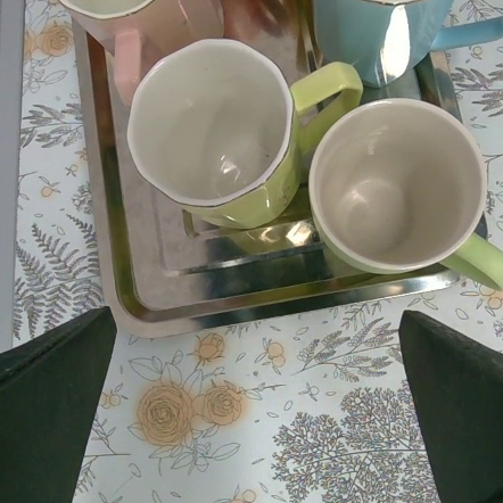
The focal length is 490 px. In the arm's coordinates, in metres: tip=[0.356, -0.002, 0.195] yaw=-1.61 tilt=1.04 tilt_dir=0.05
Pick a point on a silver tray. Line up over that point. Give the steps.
Silver tray: pixel (197, 275)
Spot straight below the gripper: (300, 329)
Offset right in the image ≈ -0.073 m
Offset up in the image ≈ 0.037 m
Image right, in the arm's axes = (cos(yaw), sin(yaw)) = (cos(-1.61), sin(-1.61)) = (-0.039, -0.999)
Image up, in the arm's axes = (-sin(yaw), cos(yaw)) = (0.999, -0.039)
Move = offset right × image right + offset up × image up = -0.073 × (-0.039, -0.999) + 0.037 × (0.999, -0.039) = (0.040, 0.071) m
Goal = tip + move = (0.356, -0.002) + (0.040, 0.071) = (0.396, 0.069) m
Distance to move = √(0.040² + 0.071²) = 0.081 m
Lined up before the move (within 0.02 m)? 0.081 ≥ 0.02, so no
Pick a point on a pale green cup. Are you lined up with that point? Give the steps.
Pale green cup: pixel (398, 171)
Spot straight below the gripper: (300, 329)
Offset right in the image ≈ 0.064 m
Offset up in the image ≈ 0.099 m
Image right, in the arm's axes = (cos(yaw), sin(yaw)) = (cos(-1.61), sin(-1.61)) = (-0.039, -0.999)
Image up, in the arm's axes = (-sin(yaw), cos(yaw)) = (0.999, -0.039)
Move = offset right × image right + offset up × image up = 0.064 × (-0.039, -0.999) + 0.099 × (0.999, -0.039) = (0.096, -0.068) m
Goal = tip + move = (0.356, -0.002) + (0.096, -0.068) = (0.452, -0.070) m
Distance to move = √(0.096² + (-0.068)²) = 0.118 m
Lined up (within 0.02 m)? 0.118 ≥ 0.02, so no
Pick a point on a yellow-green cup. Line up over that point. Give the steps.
Yellow-green cup: pixel (221, 140)
Spot straight below the gripper: (300, 329)
Offset right in the image ≈ -0.050 m
Offset up in the image ≈ 0.124 m
Image right, in the arm's axes = (cos(yaw), sin(yaw)) = (cos(-1.61), sin(-1.61)) = (-0.039, -0.999)
Image up, in the arm's axes = (-sin(yaw), cos(yaw)) = (0.999, -0.039)
Move = offset right × image right + offset up × image up = -0.050 × (-0.039, -0.999) + 0.124 × (0.999, -0.039) = (0.126, 0.045) m
Goal = tip + move = (0.356, -0.002) + (0.126, 0.045) = (0.482, 0.043) m
Distance to move = √(0.126² + 0.045²) = 0.134 m
Lined up before the move (within 0.02 m)? 0.134 ≥ 0.02, so no
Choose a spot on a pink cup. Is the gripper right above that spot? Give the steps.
Pink cup: pixel (143, 17)
Spot straight below the gripper: (300, 329)
Offset right in the image ≈ -0.071 m
Offset up in the image ≈ 0.159 m
Image right, in the arm's axes = (cos(yaw), sin(yaw)) = (cos(-1.61), sin(-1.61)) = (-0.039, -0.999)
Image up, in the arm's axes = (-sin(yaw), cos(yaw)) = (0.999, -0.039)
Move = offset right × image right + offset up × image up = -0.071 × (-0.039, -0.999) + 0.159 × (0.999, -0.039) = (0.162, 0.065) m
Goal = tip + move = (0.356, -0.002) + (0.162, 0.065) = (0.518, 0.063) m
Distance to move = √(0.162² + 0.065²) = 0.175 m
Lined up (within 0.02 m)? 0.175 ≥ 0.02, so no
